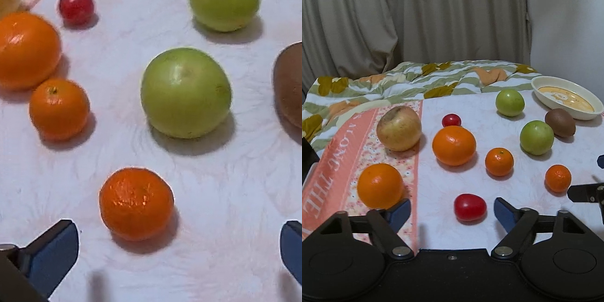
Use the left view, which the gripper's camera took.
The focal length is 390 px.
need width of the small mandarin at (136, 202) 36 mm
